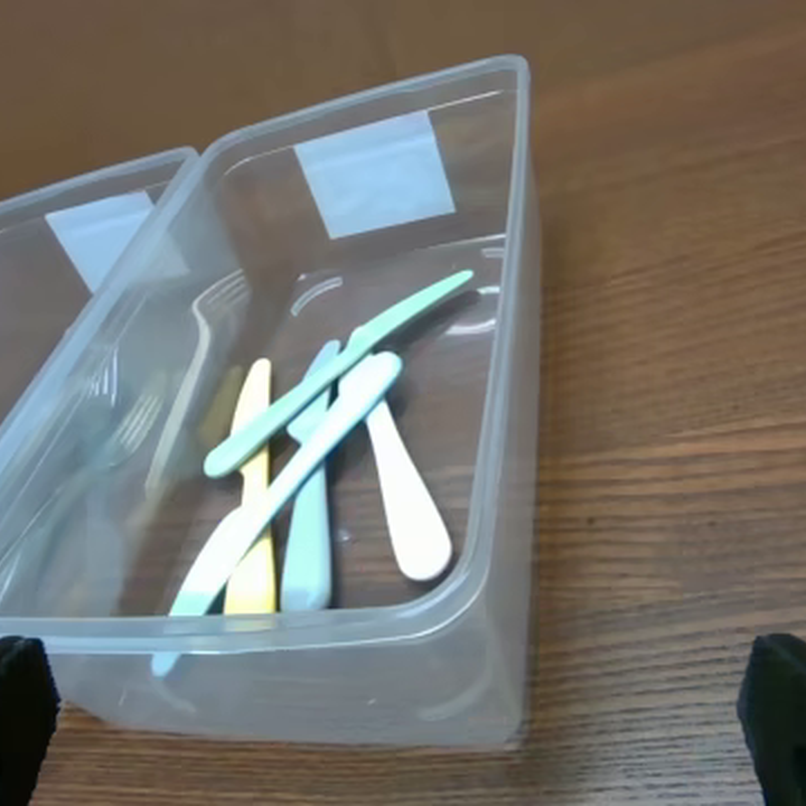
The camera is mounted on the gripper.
remaining fingertip advance to the translucent white plastic utensil @ <375, 377>:
9.8 inches
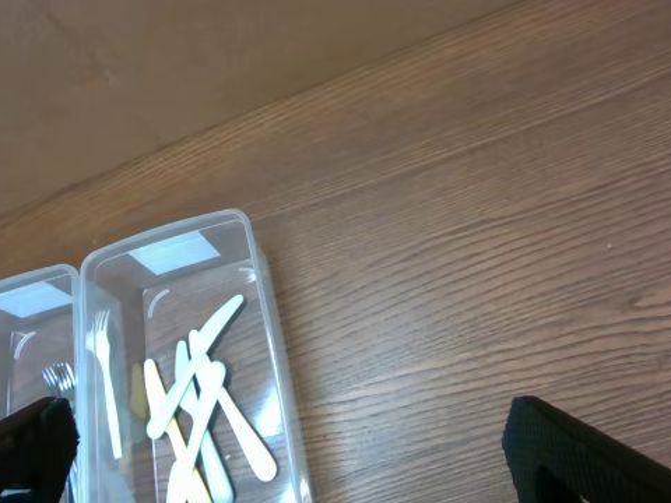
remaining fingertip advance to the translucent white plastic utensil @ <262, 460>:
9.4 inches
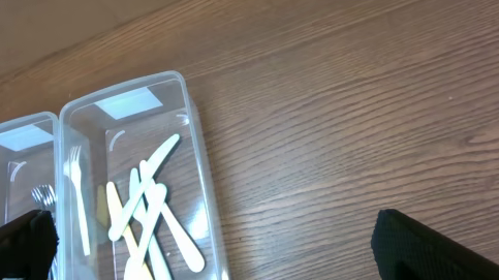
remaining fingertip advance to the translucent white plastic utensil @ <193, 257>:
9.4 inches
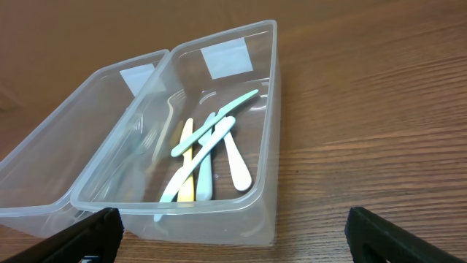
remaining fingertip advance to the white label @ <226, 55>:
14.2 inches
